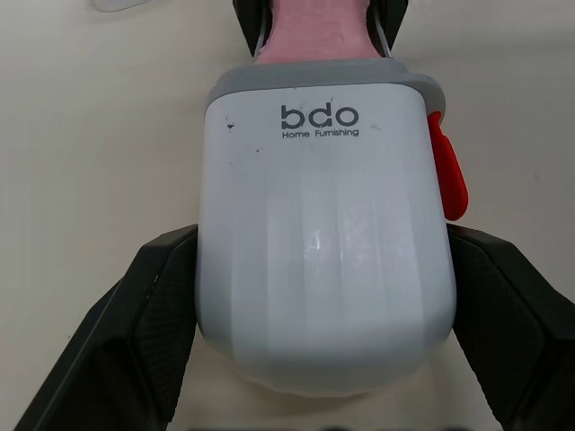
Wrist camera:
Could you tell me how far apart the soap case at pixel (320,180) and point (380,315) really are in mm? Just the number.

31

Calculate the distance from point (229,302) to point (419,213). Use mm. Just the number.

45

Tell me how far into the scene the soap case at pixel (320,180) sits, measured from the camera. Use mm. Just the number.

78

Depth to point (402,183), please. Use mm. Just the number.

79

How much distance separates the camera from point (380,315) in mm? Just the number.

68

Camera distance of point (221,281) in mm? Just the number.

73

